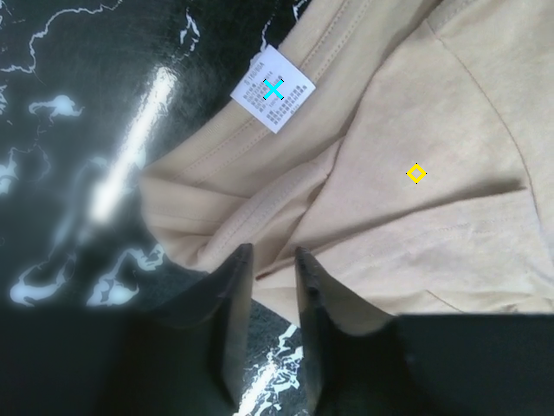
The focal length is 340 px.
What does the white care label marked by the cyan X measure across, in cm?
Somewhere near 3.1 centimeters.
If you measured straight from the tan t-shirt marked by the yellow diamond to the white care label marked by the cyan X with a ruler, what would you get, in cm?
Straight line: 10.1 centimeters.
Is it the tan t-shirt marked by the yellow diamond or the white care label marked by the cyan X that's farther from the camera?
The tan t-shirt is more distant.
